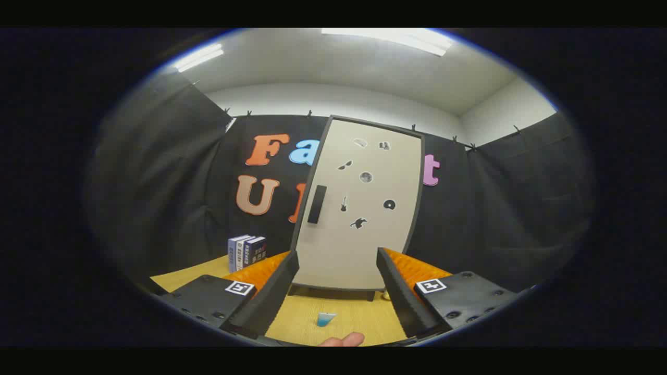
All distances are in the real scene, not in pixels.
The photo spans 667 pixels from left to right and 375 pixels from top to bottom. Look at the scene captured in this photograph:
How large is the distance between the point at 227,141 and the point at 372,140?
1.073 meters

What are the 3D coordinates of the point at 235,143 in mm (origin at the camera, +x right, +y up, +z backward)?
(-748, 433, -1058)

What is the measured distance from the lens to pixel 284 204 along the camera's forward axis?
102.9 centimetres

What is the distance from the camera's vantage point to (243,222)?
1.019 metres

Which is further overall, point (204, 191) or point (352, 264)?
point (204, 191)

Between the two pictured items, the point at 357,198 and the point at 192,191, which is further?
the point at 192,191

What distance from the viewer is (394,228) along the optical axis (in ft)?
1.847

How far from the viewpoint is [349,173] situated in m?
0.579

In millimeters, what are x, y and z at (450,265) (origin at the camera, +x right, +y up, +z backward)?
(864, -618, -976)

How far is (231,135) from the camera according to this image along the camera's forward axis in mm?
1049

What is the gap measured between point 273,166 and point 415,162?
854mm

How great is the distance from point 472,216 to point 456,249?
0.321 m

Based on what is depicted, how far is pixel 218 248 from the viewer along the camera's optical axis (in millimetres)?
975

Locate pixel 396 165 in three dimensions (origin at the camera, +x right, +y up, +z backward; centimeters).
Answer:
(21.9, 12.2, -59.3)

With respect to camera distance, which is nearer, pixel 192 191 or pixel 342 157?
pixel 342 157

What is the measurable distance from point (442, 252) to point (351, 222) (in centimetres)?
92.8

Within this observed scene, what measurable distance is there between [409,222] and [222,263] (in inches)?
37.20

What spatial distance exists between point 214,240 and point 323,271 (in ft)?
3.154

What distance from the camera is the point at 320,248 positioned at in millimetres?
548

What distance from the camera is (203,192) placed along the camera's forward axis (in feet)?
3.105

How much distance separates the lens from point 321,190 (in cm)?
55.0
